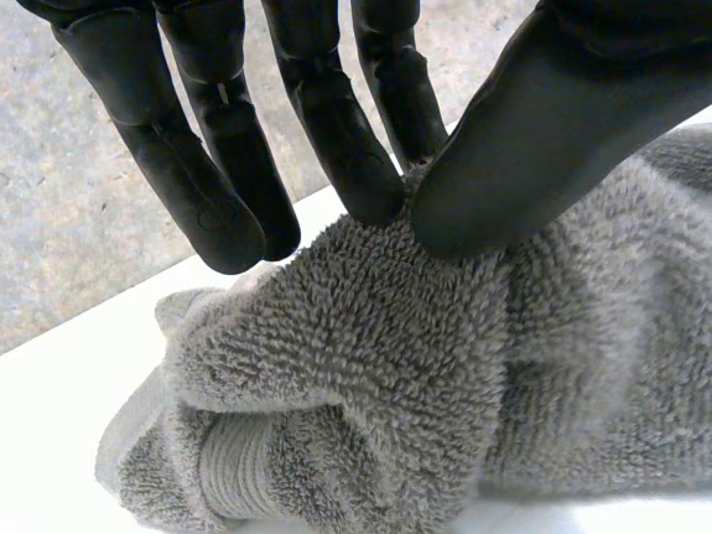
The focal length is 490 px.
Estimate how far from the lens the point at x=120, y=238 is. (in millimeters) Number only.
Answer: 584
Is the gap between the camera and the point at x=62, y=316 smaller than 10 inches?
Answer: no
